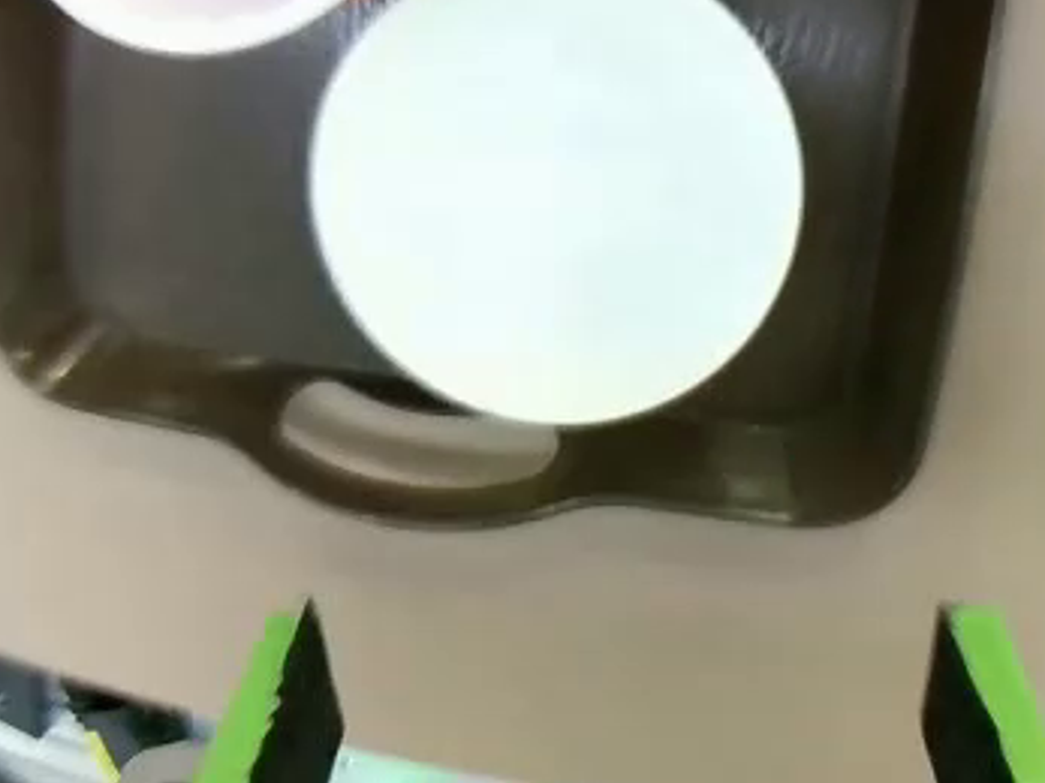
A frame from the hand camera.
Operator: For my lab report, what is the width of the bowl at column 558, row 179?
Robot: 0.115 meters.
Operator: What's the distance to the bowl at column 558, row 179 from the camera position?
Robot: 0.252 meters.
